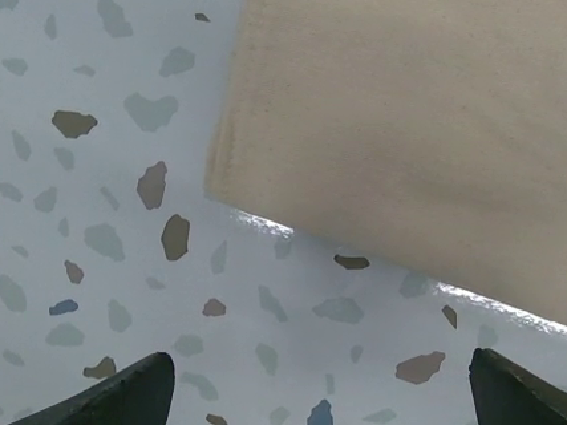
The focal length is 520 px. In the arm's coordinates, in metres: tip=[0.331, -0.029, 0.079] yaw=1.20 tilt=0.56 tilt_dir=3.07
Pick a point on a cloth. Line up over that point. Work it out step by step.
Cloth: pixel (533, 128)
Going straight down, the gripper lands at: (358, 284)
Error right in the picture ≈ 0.061 m
Error up in the picture ≈ 0.061 m
Picture right, in the arm's axes = (cos(yaw), sin(yaw)) = (cos(1.20), sin(1.20)) = (0.362, 0.932)
Picture up, in the arm's axes = (-sin(yaw), cos(yaw)) = (-0.932, 0.362)
Move = error right · picture right + error up · picture up = 0.061 · (0.362, 0.932) + 0.061 · (-0.932, 0.362) = (-0.035, 0.079) m
Target = tip + move = (0.331, -0.029) + (-0.035, 0.079) = (0.296, 0.050) m
Length of the move = √((-0.035)² + 0.079²) = 0.086 m
Lined up already (within 0.02 m)? 0.086 ≥ 0.02, so no
